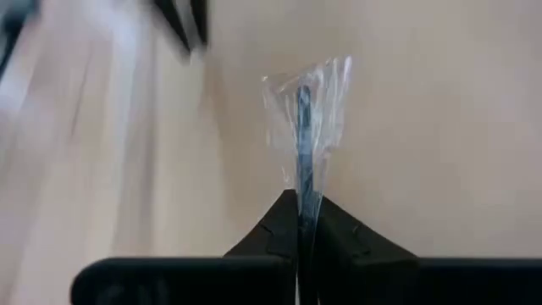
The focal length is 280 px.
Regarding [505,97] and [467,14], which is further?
[467,14]

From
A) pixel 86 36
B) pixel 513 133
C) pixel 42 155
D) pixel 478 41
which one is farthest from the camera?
pixel 86 36

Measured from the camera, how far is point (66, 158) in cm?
19.0

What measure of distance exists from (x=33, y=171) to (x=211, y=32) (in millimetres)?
161

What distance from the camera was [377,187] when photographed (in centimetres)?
11.8

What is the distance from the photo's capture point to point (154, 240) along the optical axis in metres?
0.141

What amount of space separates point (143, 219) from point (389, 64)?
153 millimetres

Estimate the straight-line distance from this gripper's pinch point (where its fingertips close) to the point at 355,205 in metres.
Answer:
0.027

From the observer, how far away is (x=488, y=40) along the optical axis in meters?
0.130

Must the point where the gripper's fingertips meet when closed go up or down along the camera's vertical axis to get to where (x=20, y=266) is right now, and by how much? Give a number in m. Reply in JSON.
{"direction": "down", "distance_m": 0.047}

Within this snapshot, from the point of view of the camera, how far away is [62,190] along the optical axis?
0.178m

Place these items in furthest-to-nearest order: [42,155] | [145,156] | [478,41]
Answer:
1. [42,155]
2. [145,156]
3. [478,41]

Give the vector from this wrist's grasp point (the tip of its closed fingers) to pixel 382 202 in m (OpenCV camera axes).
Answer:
(0.036, 0.001, 0.006)

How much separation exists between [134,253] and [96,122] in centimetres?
10.7

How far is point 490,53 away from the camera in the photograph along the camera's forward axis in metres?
0.127

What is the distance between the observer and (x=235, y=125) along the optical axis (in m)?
0.156

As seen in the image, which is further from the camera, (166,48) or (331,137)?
(166,48)

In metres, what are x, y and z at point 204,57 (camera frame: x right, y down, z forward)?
(-0.046, -0.067, 0.190)

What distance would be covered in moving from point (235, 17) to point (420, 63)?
13.0 centimetres

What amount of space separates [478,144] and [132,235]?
0.169 meters

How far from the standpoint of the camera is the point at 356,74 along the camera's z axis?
5.72 inches

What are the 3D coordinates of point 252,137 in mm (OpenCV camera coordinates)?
(-10, -9, 149)

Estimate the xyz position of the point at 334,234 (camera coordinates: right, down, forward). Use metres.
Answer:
(0.016, 0.020, 0.070)

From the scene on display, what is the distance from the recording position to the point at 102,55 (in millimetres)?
232

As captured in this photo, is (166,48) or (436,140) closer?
(436,140)

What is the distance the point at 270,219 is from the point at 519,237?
8.9 cm

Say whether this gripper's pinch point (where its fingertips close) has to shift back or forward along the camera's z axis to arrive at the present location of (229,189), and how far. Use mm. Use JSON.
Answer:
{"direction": "forward", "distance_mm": 31}
